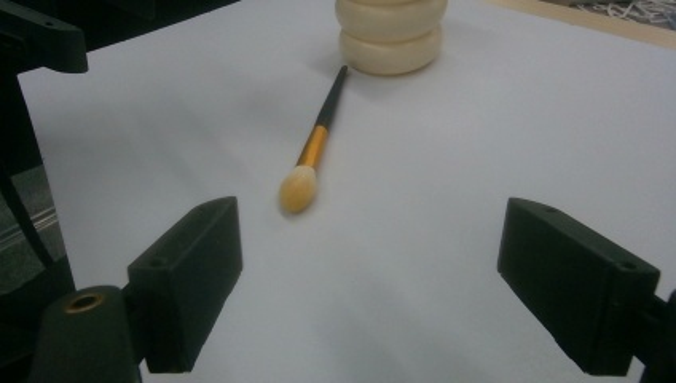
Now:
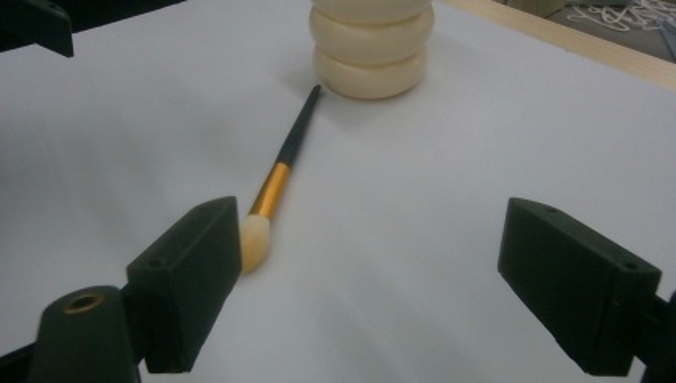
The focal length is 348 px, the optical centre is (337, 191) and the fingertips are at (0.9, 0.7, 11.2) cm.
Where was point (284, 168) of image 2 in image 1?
[322, 129]
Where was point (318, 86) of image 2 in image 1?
[345, 67]
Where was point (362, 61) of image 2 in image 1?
[385, 38]
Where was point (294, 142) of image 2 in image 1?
[329, 108]
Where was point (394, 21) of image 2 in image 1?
[411, 1]
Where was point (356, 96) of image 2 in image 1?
[379, 72]
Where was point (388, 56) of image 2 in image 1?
[407, 32]
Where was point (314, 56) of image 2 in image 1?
[340, 40]
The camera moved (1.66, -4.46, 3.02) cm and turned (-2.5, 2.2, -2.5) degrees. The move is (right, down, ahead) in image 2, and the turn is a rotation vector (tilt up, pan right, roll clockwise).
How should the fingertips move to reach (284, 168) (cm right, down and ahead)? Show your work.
Match in image 1: (322, 129)
Lens distortion: small
Corrected for the turn = (322, 129) rotated by (2.5, -2.2, 2.5) degrees = (311, 112)
Disparity in y = 112 - 168 = -56 px
Pixels from centre = 112 - 191 = -79 px
Depth = (focal length * move down - pixels from centre * move ahead) / disparity = (348 * (-4.46) - (-79) * 3.02) / (-56) = (-1552.08 - (-238.58)) / (-56) = -1313.5 / (-56) = 23.5 cm
Right of the camera = (x - centre x) * depth / focal length = (284 - 337) * 23.5 / 348 = -3.6 cm
Down from the camera = (y - centre y) * depth / focal length = (168 - 191) * 23.5 / 348 = -1.6 cm
From the fingertips = (right, down, depth) - fingertips = (-3.6, -1.6, 23.5) - (0.9, 0.7, 11.2) = (-4.5, -2.3, 12.3) cm
Would the fingertips close on that exact spot? no
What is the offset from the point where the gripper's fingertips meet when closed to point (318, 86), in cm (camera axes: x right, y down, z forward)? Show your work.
Match in image 1: (345, 67)
Lens distortion: small
Corrected for the turn = (345, 67) rotated by (2.5, -2.2, 2.5) degrees = (337, 50)
Disparity in y = 50 - 86 = -36 px
Pixels from centre = 50 - 191 = -141 px
Depth = (focal length * move down - pixels from centre * move ahead) / disparity = (348 * (-4.46) - (-141) * 3.02) / (-36) = (-1552.08 - (-425.82)) / (-36) = -1126.26 / (-36) = 31.3 cm
Right of the camera = (x - centre x) * depth / focal length = (318 - 337) * 31.3 / 348 = -1.7 cm
Down from the camera = (y - centre y) * depth / focal length = (86 - 191) * 31.3 / 348 = -9.4 cm
From the fingertips = (right, down, depth) - fingertips = (-1.7, -9.4, 31.3) - (0.9, 0.7, 11.2) = (-2.6, -10.1, 20.1) cm
Would the fingertips close on that exact spot? no
